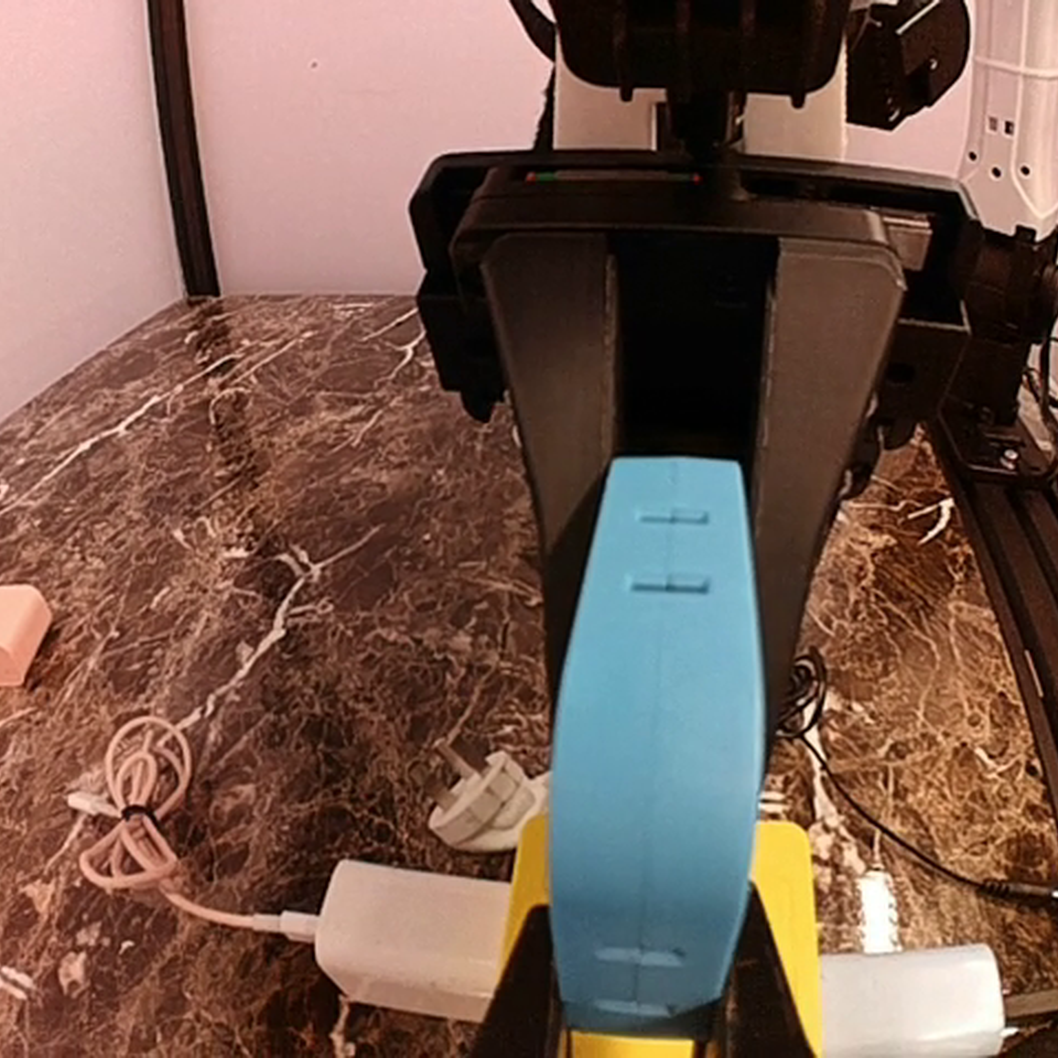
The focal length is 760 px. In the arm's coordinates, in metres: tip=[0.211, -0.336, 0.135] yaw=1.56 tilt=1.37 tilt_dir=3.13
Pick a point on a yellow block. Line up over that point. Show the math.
Yellow block: at (781, 843)
Going straight down, the gripper lands at: (597, 933)
Offset right in the picture ≈ 0.038 m
Offset up in the picture ≈ 0.032 m
Picture right, in the arm's axes = (cos(yaw), sin(yaw)) = (cos(1.56), sin(1.56)) = (0.011, 1.000)
Picture up, in the arm's axes = (-sin(yaw), cos(yaw)) = (-1.000, 0.011)
Move = offset right · picture right + offset up · picture up = 0.038 · (0.011, 1.000) + 0.032 · (-1.000, 0.011) = (-0.032, 0.038) m
Goal = tip + move = (0.211, -0.336) + (-0.032, 0.038) = (0.179, -0.298) m
Length of the move = √((-0.032)² + 0.038²) = 0.050 m
Lined up to begin with (within 0.02 m)? 0.050 ≥ 0.02, so no
